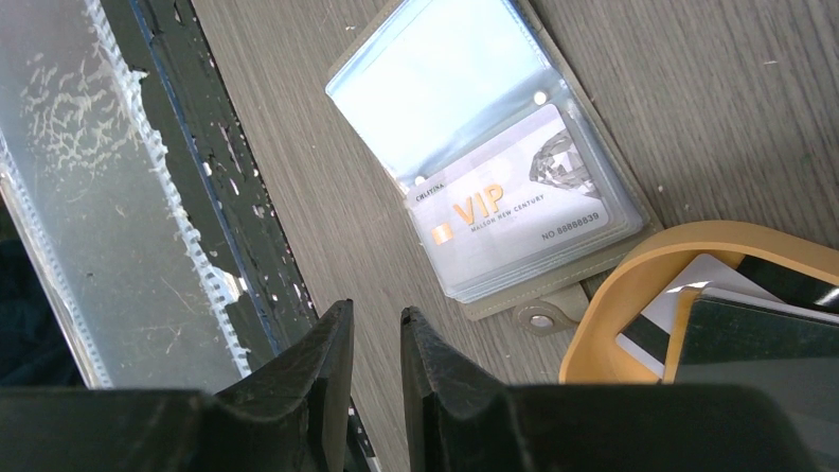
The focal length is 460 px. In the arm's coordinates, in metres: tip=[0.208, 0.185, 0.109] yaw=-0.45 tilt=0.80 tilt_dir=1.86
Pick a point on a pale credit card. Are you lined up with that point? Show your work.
Pale credit card: pixel (510, 202)
Where the gripper would land if lowered vertically: (483, 251)
Gap right in the image ≈ 0.011 m
Gap up in the image ≈ 0.025 m
Image right, in the arm's axes = (cos(yaw), sin(yaw)) = (cos(-0.45), sin(-0.45)) = (0.900, -0.435)
Image up, in the arm's axes = (-sin(yaw), cos(yaw)) = (0.435, 0.900)
Move = gap right × image right + gap up × image up = 0.011 × (0.900, -0.435) + 0.025 × (0.435, 0.900) = (0.021, 0.018) m
Goal = tip + move = (0.208, 0.185) + (0.021, 0.018) = (0.229, 0.203) m
Length of the move = √(0.021² + 0.018²) = 0.028 m
Lined up (within 0.02 m)? 0.028 ≥ 0.02, so no
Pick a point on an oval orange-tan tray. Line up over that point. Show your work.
Oval orange-tan tray: pixel (596, 363)
Where the gripper would land if lowered vertically: (483, 251)
Gap right in the image ≈ 0.057 m
Gap up in the image ≈ -0.040 m
Image right, in the arm's axes = (cos(yaw), sin(yaw)) = (cos(-0.45), sin(-0.45)) = (0.900, -0.435)
Image up, in the arm's axes = (-sin(yaw), cos(yaw)) = (0.435, 0.900)
Move = gap right × image right + gap up × image up = 0.057 × (0.900, -0.435) + (-0.040) × (0.435, 0.900) = (0.034, -0.061) m
Goal = tip + move = (0.208, 0.185) + (0.034, -0.061) = (0.242, 0.124) m
Length of the move = √(0.034² + (-0.061)²) = 0.070 m
Lined up to begin with (within 0.02 m)? 0.070 ≥ 0.02, so no
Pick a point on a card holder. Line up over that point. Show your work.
Card holder: pixel (453, 89)
Where the gripper would land if lowered vertically: (483, 251)
Gap right in the image ≈ -0.020 m
Gap up in the image ≈ 0.074 m
Image right, in the arm's axes = (cos(yaw), sin(yaw)) = (cos(-0.45), sin(-0.45)) = (0.900, -0.435)
Image up, in the arm's axes = (-sin(yaw), cos(yaw)) = (0.435, 0.900)
Move = gap right × image right + gap up × image up = -0.020 × (0.900, -0.435) + 0.074 × (0.435, 0.900) = (0.014, 0.075) m
Goal = tip + move = (0.208, 0.185) + (0.014, 0.075) = (0.222, 0.260) m
Length of the move = √(0.014² + 0.075²) = 0.076 m
Lined up to begin with (within 0.02 m)? 0.076 ≥ 0.02, so no
